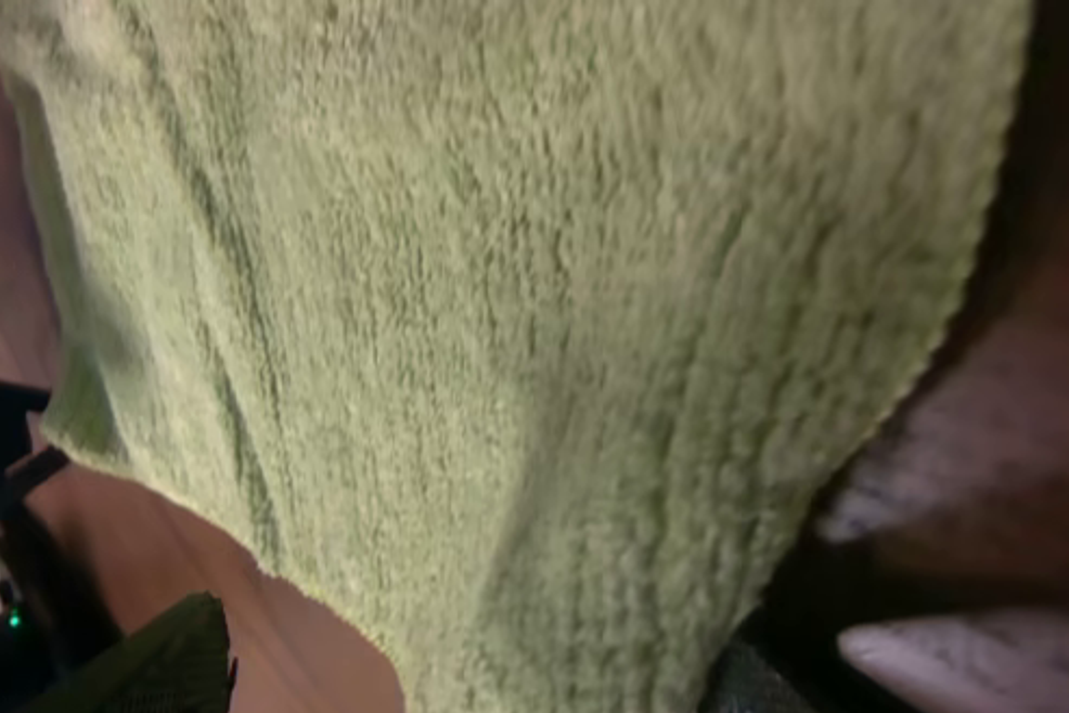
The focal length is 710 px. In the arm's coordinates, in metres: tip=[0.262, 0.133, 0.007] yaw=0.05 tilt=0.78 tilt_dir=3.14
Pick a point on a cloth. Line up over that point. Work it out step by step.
Cloth: at (510, 261)
Going straight down, the gripper lands at: (520, 599)
Offset right in the image ≈ -0.013 m
Offset up in the image ≈ 0.047 m
Image right, in the arm's axes = (cos(yaw), sin(yaw)) = (cos(0.05), sin(0.05)) = (0.999, 0.050)
Image up, in the arm's axes = (-sin(yaw), cos(yaw)) = (-0.050, 0.999)
Move = offset right × image right + offset up × image up = -0.013 × (0.999, 0.050) + 0.047 × (-0.050, 0.999) = (-0.015, 0.046) m
Target = tip + move = (0.262, 0.133) + (-0.015, 0.046) = (0.247, 0.179) m
Distance to move = √((-0.015)² + 0.046²) = 0.048 m
Lined up to begin with (within 0.02 m)? 0.048 ≥ 0.02, so no
